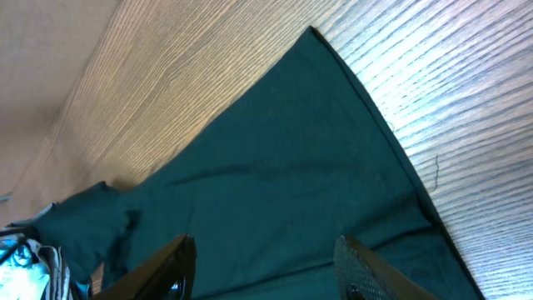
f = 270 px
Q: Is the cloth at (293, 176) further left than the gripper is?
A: No.
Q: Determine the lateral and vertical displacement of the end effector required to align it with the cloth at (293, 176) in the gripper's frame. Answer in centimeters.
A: 3.2 cm right and 8.3 cm down.
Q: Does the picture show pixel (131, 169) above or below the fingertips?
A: Above.
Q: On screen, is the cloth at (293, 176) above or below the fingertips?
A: Above.
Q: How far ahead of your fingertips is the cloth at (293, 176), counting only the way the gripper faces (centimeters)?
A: 19.2 cm.
